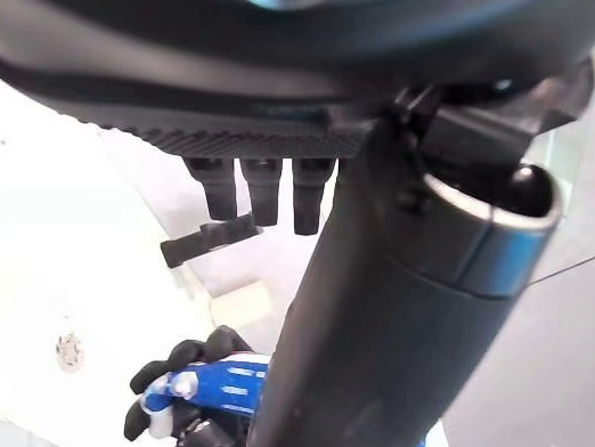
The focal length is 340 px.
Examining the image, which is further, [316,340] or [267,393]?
[267,393]

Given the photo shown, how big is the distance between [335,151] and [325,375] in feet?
0.171

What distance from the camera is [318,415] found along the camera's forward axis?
87 millimetres

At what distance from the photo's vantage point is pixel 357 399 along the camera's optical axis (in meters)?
0.079

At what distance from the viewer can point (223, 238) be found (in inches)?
24.57

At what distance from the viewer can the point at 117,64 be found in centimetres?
5.0

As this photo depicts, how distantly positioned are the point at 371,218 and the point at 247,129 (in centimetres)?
2.7

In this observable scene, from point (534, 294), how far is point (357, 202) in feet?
3.337

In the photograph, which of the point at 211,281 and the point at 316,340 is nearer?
the point at 316,340

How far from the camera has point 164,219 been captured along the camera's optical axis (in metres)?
0.631

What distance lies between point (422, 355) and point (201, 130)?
2.42 inches

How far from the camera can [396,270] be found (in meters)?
0.060

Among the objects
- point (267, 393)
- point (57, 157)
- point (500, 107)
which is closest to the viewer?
point (500, 107)

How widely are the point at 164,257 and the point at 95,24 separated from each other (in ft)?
2.058

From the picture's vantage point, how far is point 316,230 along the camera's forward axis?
145mm

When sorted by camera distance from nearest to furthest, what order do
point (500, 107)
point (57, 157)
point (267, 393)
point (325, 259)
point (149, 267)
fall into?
point (500, 107), point (325, 259), point (267, 393), point (57, 157), point (149, 267)

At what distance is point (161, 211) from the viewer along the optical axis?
622 mm

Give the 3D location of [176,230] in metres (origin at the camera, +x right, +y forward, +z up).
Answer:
(-0.223, 0.641, -0.014)

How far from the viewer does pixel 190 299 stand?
67.6cm

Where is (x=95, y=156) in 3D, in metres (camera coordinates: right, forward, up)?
(-0.311, 0.546, 0.102)

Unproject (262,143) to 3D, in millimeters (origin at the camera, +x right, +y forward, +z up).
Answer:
(-7, 75, 17)

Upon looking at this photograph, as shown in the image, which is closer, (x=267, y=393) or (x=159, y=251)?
(x=267, y=393)
